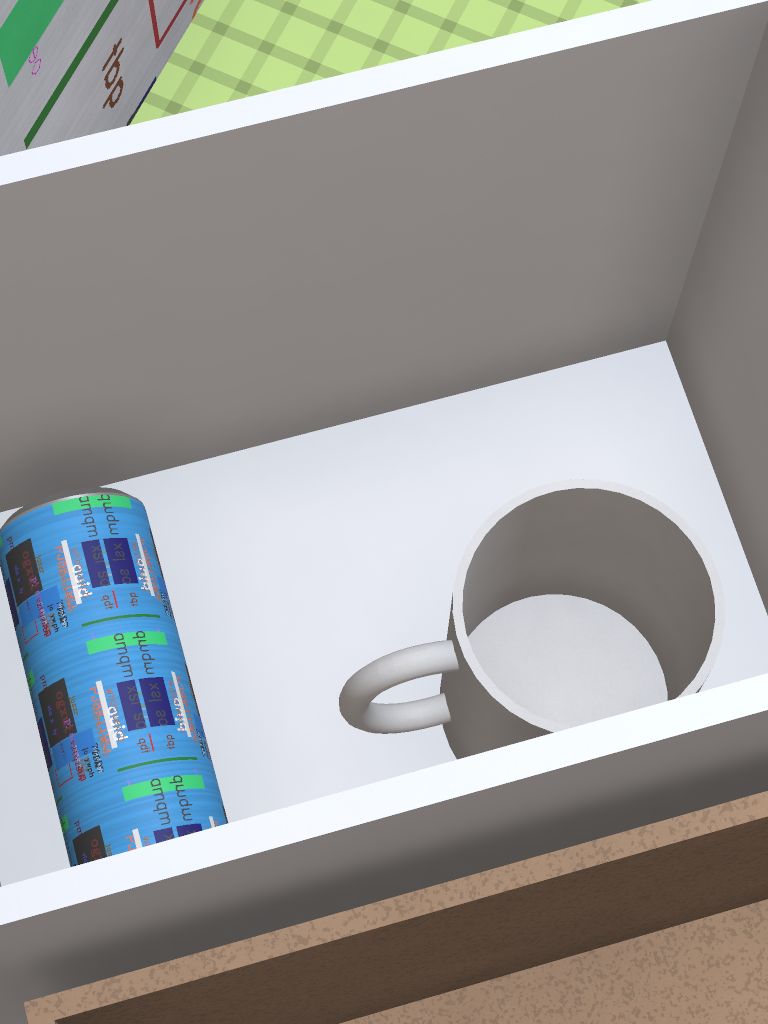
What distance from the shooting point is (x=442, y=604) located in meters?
0.737

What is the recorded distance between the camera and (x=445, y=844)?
1.773 feet

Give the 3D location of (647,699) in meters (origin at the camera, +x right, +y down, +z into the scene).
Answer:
(0.092, 0.065, 0.721)

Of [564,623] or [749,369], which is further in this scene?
[564,623]

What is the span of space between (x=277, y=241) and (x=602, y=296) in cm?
14.9

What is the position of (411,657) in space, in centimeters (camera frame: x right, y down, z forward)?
(0.8, 4.5, 63.3)

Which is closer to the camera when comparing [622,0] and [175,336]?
[175,336]

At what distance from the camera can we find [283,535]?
74.5 cm

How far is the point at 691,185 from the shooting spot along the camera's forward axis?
2.175 ft

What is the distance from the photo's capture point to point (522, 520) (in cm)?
65.2

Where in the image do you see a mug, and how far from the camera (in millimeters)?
(558, 622), 731 millimeters

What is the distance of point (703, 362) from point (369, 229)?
161 millimetres

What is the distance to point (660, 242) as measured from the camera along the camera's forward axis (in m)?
0.696

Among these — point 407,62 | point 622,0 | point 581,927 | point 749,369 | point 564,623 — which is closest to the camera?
point 407,62

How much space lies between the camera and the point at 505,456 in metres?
0.757

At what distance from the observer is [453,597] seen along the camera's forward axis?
0.626m

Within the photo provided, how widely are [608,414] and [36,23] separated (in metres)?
0.248

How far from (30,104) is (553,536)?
0.232 meters
